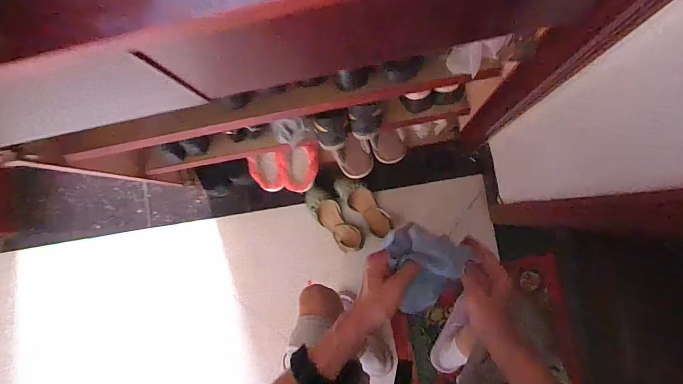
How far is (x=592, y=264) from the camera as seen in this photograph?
3.438 feet

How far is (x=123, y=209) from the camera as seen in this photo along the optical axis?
1.241m

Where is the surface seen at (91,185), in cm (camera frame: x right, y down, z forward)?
(-89.2, -2.2, 128.4)

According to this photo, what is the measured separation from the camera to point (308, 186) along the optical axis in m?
1.050

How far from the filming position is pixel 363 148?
1003 mm

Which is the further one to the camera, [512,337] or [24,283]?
[24,283]

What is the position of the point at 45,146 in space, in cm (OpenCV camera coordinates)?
(-51.3, -7.9, 62.4)

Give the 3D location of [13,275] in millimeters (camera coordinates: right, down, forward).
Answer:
(-1146, 292, 1258)

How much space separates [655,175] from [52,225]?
1.756 meters

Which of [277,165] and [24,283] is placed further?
[24,283]

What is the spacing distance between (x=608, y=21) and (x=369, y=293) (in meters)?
0.391

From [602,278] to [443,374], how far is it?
544 millimetres

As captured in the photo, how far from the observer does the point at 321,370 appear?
0.446m

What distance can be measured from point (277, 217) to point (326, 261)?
0.824 feet

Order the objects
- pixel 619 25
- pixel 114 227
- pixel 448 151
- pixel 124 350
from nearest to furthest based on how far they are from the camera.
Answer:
pixel 619 25 → pixel 448 151 → pixel 114 227 → pixel 124 350

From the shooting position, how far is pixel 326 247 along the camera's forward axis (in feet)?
4.569

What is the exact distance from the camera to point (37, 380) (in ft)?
4.077

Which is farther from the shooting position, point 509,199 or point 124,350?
point 124,350

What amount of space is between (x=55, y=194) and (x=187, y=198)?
1.594 ft

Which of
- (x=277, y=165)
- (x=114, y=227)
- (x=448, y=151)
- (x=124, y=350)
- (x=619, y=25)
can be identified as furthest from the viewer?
(x=124, y=350)

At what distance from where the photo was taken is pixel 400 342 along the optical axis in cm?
113.6

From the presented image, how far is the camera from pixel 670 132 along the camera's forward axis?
2.048 ft

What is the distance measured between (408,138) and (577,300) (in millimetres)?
729
